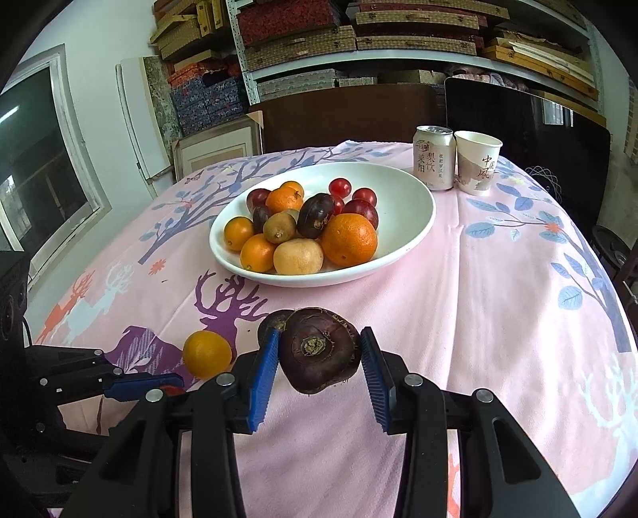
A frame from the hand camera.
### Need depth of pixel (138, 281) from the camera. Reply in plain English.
In this image, the depth of pixel (138, 281) is roughly 27.7 cm.

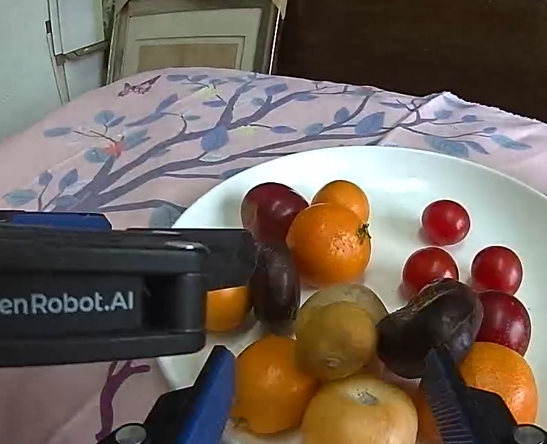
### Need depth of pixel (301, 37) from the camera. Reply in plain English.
In this image, the depth of pixel (301, 37) is roughly 107.4 cm.

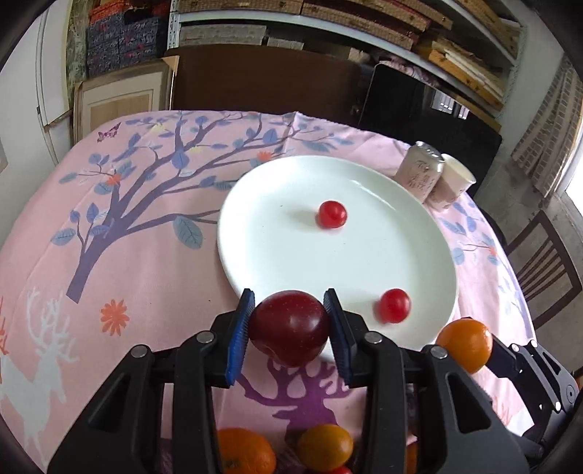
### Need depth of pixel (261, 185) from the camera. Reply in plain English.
In this image, the depth of pixel (261, 185) is roughly 23.9 cm.

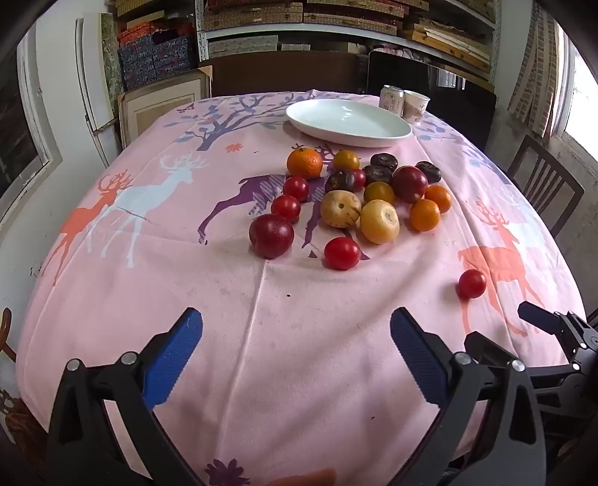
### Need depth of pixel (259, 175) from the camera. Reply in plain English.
In this image, the depth of pixel (259, 175) is roughly 29.9 cm.

